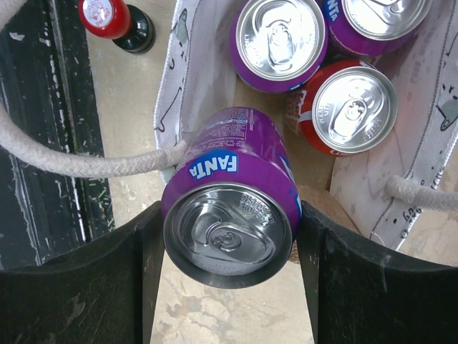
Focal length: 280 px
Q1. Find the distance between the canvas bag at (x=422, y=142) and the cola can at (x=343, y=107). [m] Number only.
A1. 0.051

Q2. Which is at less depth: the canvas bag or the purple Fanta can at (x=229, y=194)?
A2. purple Fanta can

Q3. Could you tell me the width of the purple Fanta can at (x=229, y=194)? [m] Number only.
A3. 0.060

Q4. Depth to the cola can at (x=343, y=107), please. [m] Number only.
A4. 0.178

